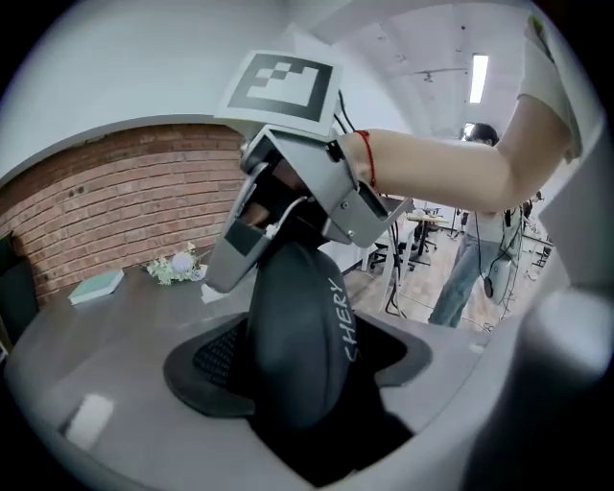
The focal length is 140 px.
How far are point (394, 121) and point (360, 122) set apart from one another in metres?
1.384

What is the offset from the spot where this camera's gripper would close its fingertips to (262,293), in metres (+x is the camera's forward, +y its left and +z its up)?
(-0.008, 0.038, 0.015)

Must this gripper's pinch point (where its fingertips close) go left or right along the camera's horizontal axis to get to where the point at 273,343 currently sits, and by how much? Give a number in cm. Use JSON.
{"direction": "left", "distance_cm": 2.7}

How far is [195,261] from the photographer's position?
1.431 feet

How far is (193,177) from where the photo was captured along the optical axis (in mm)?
604

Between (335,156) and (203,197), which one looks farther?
(203,197)

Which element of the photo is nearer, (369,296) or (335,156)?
(335,156)

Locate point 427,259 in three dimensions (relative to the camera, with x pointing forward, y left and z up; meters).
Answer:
(2.126, -2.235, -0.306)

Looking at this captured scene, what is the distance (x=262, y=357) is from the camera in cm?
7.8

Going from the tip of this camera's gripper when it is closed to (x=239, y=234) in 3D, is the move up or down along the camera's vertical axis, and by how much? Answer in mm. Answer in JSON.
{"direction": "up", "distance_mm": 58}

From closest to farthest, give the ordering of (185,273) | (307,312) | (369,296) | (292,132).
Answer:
1. (292,132)
2. (307,312)
3. (185,273)
4. (369,296)

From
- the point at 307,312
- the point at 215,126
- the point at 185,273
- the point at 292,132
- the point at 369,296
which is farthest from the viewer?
the point at 369,296

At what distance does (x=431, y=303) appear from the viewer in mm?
1234

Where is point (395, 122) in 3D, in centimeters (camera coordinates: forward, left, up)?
(176.8, -156.3, 203.5)

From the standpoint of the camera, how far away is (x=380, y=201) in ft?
0.336

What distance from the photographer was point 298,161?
0.069 meters

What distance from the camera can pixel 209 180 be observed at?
664mm

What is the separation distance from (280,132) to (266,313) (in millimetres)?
110

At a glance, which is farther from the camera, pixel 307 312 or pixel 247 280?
pixel 247 280

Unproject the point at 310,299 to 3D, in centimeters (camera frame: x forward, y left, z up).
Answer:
(9.5, -0.5, -3.9)

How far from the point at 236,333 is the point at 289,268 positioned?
0.062 m

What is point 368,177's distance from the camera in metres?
0.100

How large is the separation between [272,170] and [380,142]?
0.268ft

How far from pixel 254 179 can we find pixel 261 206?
1.9 centimetres

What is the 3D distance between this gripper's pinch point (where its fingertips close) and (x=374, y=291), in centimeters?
164.9

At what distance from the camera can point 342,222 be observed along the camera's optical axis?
0.328 ft

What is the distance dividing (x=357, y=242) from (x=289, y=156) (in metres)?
0.076
